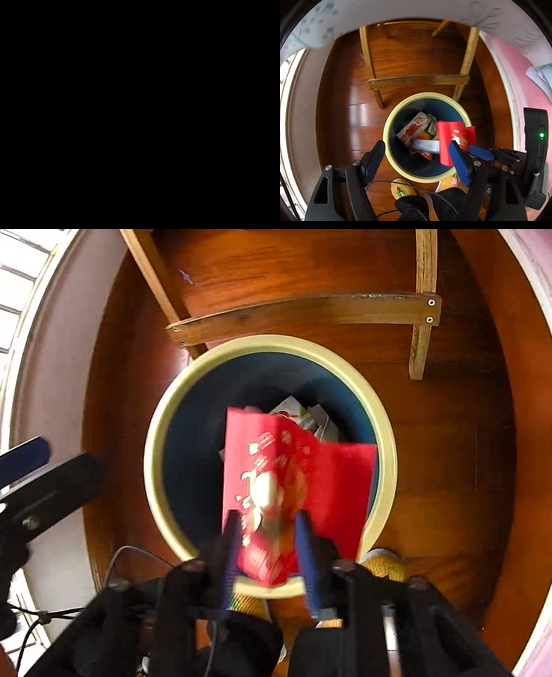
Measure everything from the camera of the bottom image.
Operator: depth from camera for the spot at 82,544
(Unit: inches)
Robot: 20.0 inches
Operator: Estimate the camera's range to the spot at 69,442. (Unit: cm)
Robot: 48.3 centimetres
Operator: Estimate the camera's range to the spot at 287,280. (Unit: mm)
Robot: 469 millimetres
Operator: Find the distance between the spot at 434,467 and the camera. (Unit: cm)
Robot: 38.0 centimetres
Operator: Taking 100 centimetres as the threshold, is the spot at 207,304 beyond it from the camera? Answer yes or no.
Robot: No
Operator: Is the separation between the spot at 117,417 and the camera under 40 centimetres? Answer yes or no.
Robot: No
